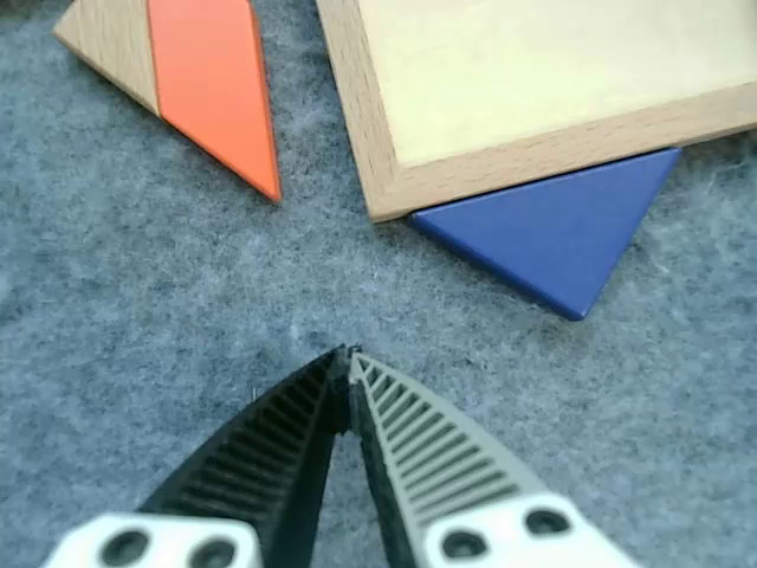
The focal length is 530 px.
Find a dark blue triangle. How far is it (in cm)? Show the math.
Pixel: (550, 231)
Opposite edges: (543, 180), (577, 319)
Size in the image = √((577 − 543)² + (319 − 180)²) = 143 px
Actual size ≈ 3.3 cm
Depth = focal length × actual size / size in the image = 530 × 3.3 / 143 = 12.2 cm
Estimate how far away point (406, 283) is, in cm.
13.3
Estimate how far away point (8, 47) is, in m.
0.138
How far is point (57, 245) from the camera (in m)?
0.136
